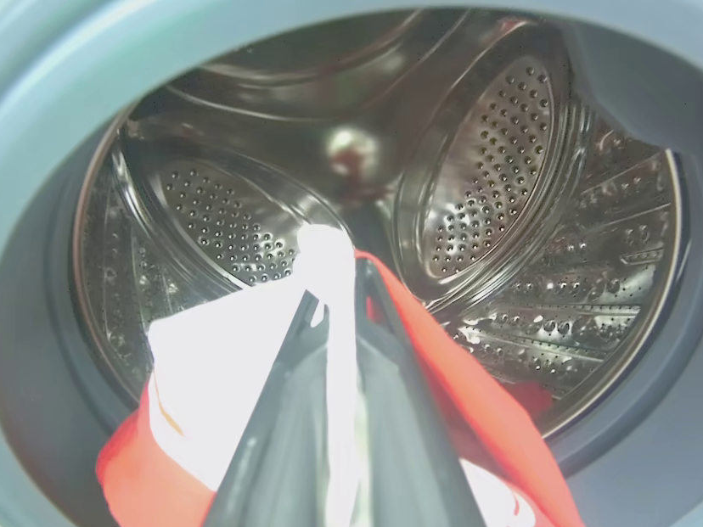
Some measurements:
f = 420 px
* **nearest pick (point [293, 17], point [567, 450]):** Point [293, 17]
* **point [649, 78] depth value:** 12.9cm
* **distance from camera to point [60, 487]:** 17.2cm
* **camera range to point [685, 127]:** 14.0cm
